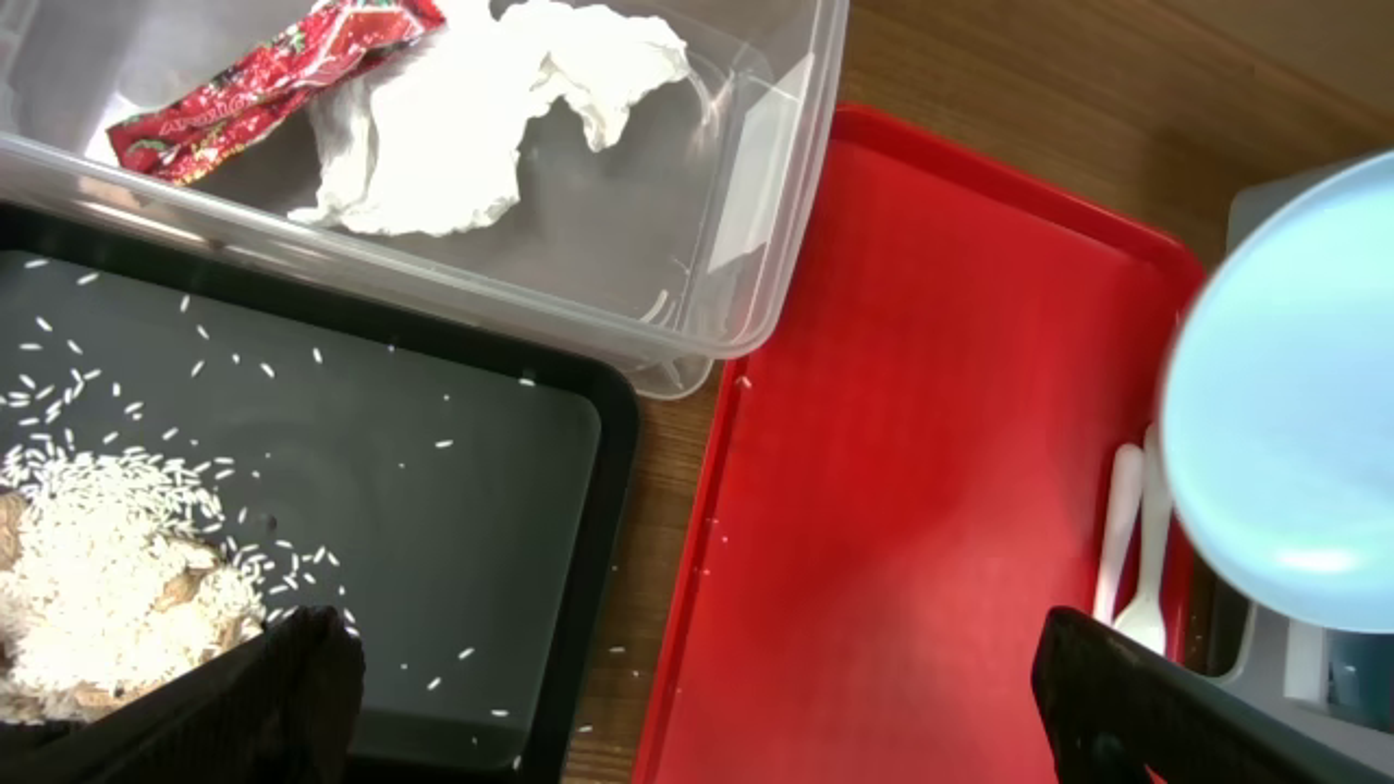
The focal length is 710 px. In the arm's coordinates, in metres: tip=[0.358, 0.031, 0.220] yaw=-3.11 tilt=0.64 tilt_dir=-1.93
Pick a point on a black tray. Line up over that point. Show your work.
Black tray: at (471, 532)
Spot straight below the gripper: (553, 531)
Offset right in the picture ~ -0.035 m
Offset up in the picture ~ -0.001 m
Picture right, in the arm's axes = (cos(yaw), sin(yaw)) = (cos(-3.11), sin(-3.11)) = (-1.000, -0.032)
Picture up, in the arm's axes = (-sin(yaw), cos(yaw)) = (0.032, -1.000)
Move = offset right * picture right + offset up * picture up = -0.035 * (-1.000, -0.032) + (-0.001) * (0.032, -1.000) = (0.035, 0.002) m
Goal = tip + move = (0.358, 0.031) + (0.035, 0.002) = (0.393, 0.033) m
Length of the move = sqrt(0.035**2 + 0.002**2) = 0.035 m
Already lined up (within 0.02 m)? 0.035 >= 0.02, so no
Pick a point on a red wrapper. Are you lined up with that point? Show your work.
Red wrapper: at (177, 142)
Spot straight below the gripper: (553, 531)
Offset right in the picture ~ -0.148 m
Offset up in the picture ~ 0.147 m
Picture right, in the arm's axes = (cos(yaw), sin(yaw)) = (cos(-3.11), sin(-3.11)) = (-1.000, -0.032)
Picture up, in the arm's axes = (-sin(yaw), cos(yaw)) = (0.032, -1.000)
Move = offset right * picture right + offset up * picture up = -0.148 * (-1.000, -0.032) + 0.147 * (0.032, -1.000) = (0.153, -0.142) m
Goal = tip + move = (0.358, 0.031) + (0.153, -0.142) = (0.511, -0.111) m
Length of the move = sqrt(0.153**2 + (-0.142)**2) = 0.209 m
Lined up (within 0.02 m)? 0.209 >= 0.02, so no
